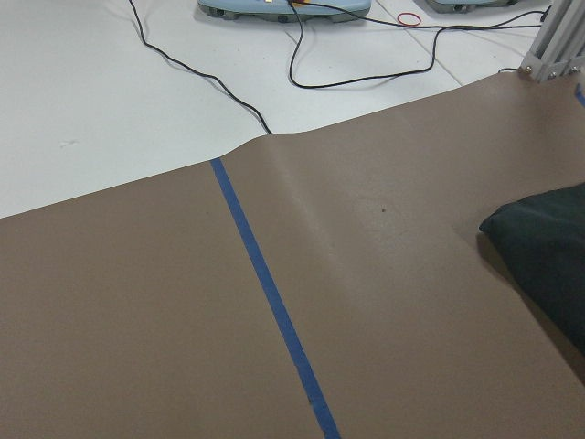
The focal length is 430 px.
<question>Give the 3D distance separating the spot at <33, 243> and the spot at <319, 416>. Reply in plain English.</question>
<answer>The distance of the spot at <33, 243> from the spot at <319, 416> is about 26.8 centimeters.</answer>
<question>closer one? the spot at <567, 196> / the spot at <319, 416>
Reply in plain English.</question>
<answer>Of the spot at <567, 196> and the spot at <319, 416>, the lower depth value goes to the spot at <319, 416>.</answer>
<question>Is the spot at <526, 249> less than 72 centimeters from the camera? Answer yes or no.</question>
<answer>yes</answer>
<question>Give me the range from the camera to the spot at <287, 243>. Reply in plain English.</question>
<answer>The distance between the lens and the spot at <287, 243> is 35.6 centimeters.</answer>
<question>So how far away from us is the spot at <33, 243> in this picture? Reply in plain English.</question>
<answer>The spot at <33, 243> lies at roughly 35.3 centimeters from the camera.</answer>
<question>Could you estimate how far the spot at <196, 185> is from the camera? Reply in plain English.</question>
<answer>The z-distance from the camera to the spot at <196, 185> is 39.1 centimeters.</answer>
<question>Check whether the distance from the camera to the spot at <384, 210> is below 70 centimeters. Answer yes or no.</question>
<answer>yes</answer>
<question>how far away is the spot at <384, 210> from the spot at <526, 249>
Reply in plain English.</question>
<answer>The Euclidean distance from the spot at <526, 249> to the spot at <384, 210> measures 11.9 centimeters.</answer>
